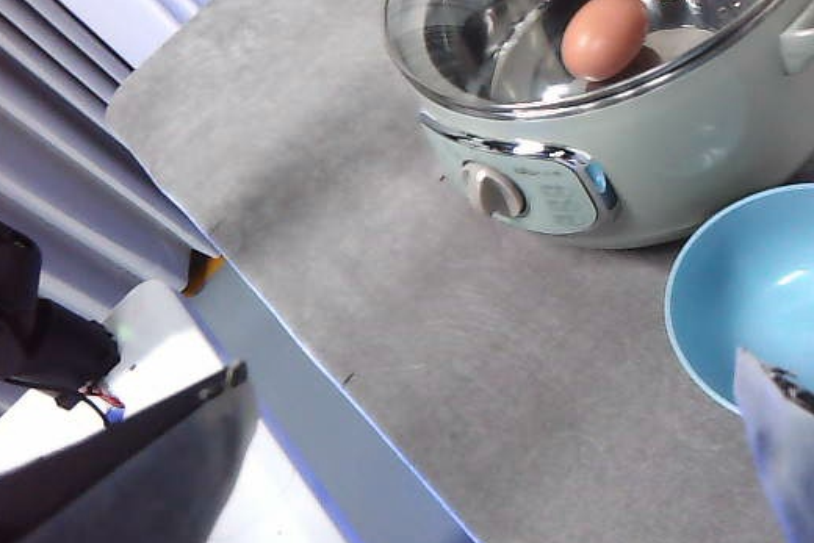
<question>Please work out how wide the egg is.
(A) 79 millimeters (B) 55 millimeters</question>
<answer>B</answer>
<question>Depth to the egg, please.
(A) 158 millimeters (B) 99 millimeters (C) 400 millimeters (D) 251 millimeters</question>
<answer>C</answer>
